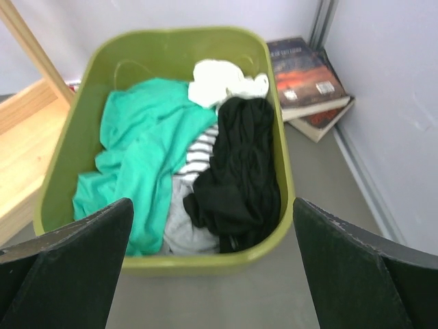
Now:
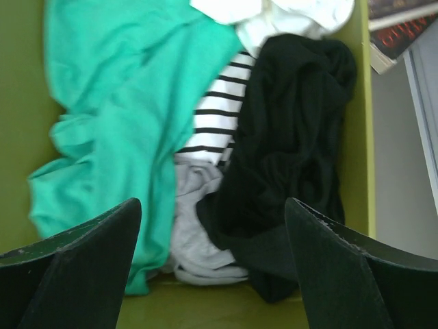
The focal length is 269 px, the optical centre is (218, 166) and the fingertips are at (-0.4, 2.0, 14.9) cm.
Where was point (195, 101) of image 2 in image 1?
[187, 143]
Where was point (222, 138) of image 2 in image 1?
[203, 165]
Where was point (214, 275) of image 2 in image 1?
[196, 256]
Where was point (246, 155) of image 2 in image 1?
[217, 162]
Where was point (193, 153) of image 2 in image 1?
[184, 176]
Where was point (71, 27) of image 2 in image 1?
[117, 109]
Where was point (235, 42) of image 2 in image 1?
[214, 117]
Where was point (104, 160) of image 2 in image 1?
[125, 173]
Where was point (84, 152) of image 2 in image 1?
[114, 169]
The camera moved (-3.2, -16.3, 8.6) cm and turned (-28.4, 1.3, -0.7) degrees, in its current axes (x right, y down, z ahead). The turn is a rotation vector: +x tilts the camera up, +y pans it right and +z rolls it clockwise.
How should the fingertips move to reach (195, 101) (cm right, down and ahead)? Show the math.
In image 1: (187, 143)
Lens distortion: small
Without the rotation = (187, 143) rotated by (28.4, -1.3, 0.7) degrees = (175, -12)
Parallax in y = -12 - 101 = -113 px
Pixels from centre = -12 - 166 = -178 px
Depth = (focal length × move down - pixels from centre × move ahead) / parallax = (269 × (-16.3) - (-178) × 8.6) / (-113) = (-4384.7 - (-1530.8)) / (-113) = -2853.9 / (-113) = 25.3 cm
Right of the camera = (x - centre x) × depth / focal length = (195 - 218) × 25.3 / 269 = -2.2 cm
Down from the camera = (y - centre y) × depth / focal length = (101 - 166) × 25.3 / 269 = -6.1 cm
Offset = (right, down, depth) - fingertips = (-2.2, -6.1, 25.3) - (-0.4, 2.0, 14.9) = (-1.8, -8.1, 10.4) cm
Between the fingers? no
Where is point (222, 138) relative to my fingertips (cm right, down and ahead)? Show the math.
In image 1: (203, 165)
Lens distortion: small
Without the rotation = (203, 165) rotated by (28.4, -1.3, 0.7) degrees = (195, 19)
Parallax in y = 19 - 138 = -119 px
Pixels from centre = 19 - 166 = -147 px
Depth = (focal length × move down - pixels from centre × move ahead) / parallax = (269 × (-16.3) - (-147) × 8.6) / (-119) = (-4384.7 - (-1264.2)) / (-119) = -3120.5 / (-119) = 26.2 cm
Right of the camera = (x - centre x) × depth / focal length = (222 - 218) × 26.2 / 269 = 0.4 cm
Down from the camera = (y - centre y) × depth / focal length = (138 - 166) × 26.2 / 269 = -2.7 cm
Offset = (right, down, depth) - fingertips = (0.4, -2.7, 26.2) - (-0.4, 2.0, 14.9) = (0.8, -4.7, 11.3) cm
Between the fingers? no
